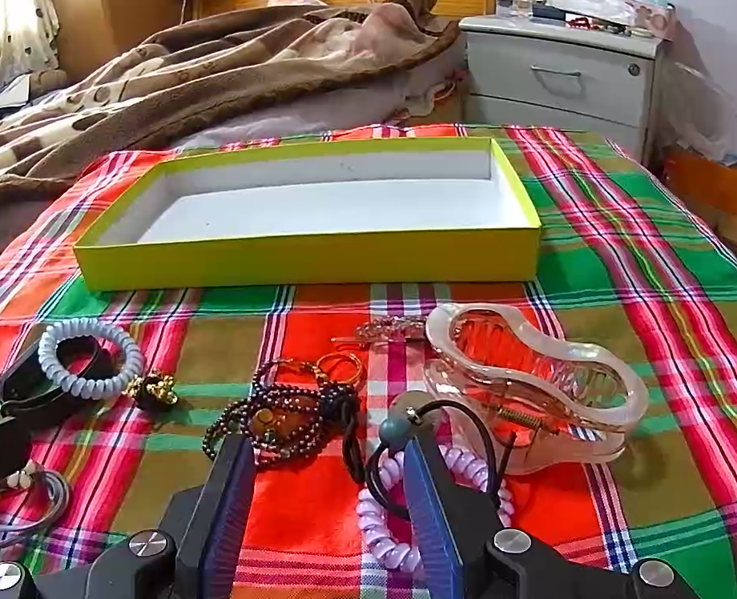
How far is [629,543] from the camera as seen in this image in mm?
138

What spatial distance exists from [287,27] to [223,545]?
1.307m

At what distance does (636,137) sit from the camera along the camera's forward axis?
0.802 metres

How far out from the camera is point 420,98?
3.077 feet

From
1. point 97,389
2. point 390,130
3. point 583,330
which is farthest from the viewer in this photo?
point 390,130

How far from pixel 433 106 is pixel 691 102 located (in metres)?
0.634

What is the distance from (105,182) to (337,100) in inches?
16.64

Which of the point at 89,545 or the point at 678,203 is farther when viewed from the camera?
the point at 678,203

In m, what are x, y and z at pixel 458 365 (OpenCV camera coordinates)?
(0.032, 0.023, 0.171)

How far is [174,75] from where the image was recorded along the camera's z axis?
1.028 meters

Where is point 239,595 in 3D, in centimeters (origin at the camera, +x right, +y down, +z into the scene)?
(-3.9, 9.3, 13.2)

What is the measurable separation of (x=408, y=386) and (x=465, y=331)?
0.036 metres

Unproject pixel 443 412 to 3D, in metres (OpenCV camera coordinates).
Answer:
(0.029, 0.043, 0.183)

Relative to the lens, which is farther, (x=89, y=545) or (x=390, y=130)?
(x=390, y=130)

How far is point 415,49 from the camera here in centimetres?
88.4

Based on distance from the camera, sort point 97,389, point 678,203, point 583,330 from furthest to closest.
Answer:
point 678,203 → point 583,330 → point 97,389

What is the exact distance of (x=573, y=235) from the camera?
303 mm

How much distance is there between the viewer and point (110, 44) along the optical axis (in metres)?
1.663

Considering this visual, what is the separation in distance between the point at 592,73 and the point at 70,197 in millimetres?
870

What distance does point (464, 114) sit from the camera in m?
1.001

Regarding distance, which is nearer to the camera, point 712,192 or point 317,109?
point 317,109

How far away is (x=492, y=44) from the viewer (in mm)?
873

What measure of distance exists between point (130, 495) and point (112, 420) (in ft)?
0.153
